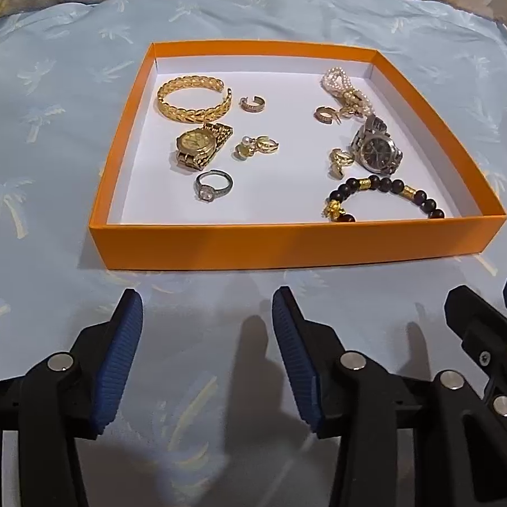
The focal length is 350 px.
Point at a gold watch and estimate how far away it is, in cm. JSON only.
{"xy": [197, 145], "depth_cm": 19.6}
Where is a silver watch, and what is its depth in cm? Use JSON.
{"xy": [375, 150], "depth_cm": 19.2}
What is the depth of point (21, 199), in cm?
18.7
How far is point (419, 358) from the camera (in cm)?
11.5
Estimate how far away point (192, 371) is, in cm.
12.0
